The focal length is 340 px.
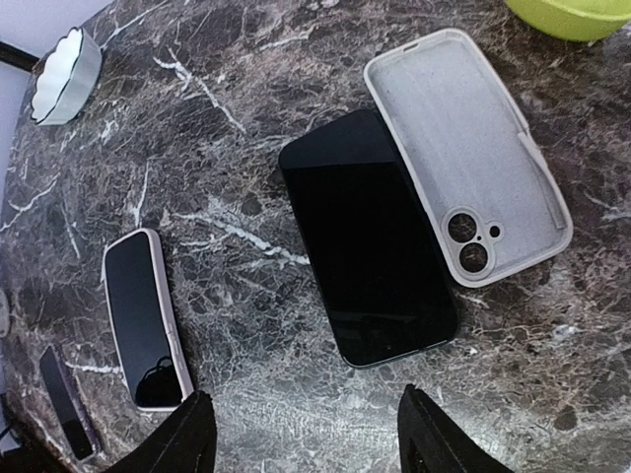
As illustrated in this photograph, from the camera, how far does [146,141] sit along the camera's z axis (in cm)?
28.1

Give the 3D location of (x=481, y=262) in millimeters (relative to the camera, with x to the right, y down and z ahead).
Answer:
(96, 14, 167)

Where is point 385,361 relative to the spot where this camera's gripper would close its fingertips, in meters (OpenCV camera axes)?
(0.043, 0.017, 0.082)

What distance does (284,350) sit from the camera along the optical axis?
211 mm

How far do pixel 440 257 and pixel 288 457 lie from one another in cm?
17.0

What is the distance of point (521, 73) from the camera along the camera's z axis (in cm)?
16.4

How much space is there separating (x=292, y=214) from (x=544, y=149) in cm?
16.2

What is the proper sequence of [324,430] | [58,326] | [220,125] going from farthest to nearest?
[58,326] > [220,125] > [324,430]

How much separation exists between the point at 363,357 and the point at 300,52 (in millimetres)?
212

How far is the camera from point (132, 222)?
0.279m

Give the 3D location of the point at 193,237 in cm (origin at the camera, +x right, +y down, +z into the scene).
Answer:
(-8.5, 0.0, 24.7)

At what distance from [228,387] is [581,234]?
25.2 centimetres

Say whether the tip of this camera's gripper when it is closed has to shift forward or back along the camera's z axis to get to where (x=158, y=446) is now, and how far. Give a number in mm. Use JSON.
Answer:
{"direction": "back", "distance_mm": 32}

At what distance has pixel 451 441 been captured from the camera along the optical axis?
62 mm

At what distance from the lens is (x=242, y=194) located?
233mm

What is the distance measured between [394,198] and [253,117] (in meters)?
0.121

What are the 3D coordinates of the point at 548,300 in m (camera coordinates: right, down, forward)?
(0.134, 0.035, 0.152)

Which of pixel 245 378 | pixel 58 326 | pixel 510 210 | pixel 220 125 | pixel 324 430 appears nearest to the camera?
pixel 510 210

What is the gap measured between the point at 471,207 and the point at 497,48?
0.110 metres

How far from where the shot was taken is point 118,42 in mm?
333

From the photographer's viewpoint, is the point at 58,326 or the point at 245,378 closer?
the point at 245,378

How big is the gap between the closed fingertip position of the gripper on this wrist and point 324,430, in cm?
12.6

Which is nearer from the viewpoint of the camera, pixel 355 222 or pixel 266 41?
pixel 355 222

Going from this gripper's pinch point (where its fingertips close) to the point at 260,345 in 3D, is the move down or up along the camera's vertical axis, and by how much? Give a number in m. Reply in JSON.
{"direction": "down", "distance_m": 0.020}

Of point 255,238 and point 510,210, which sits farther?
point 255,238

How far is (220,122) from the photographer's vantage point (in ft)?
0.811

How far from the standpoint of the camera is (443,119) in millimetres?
179
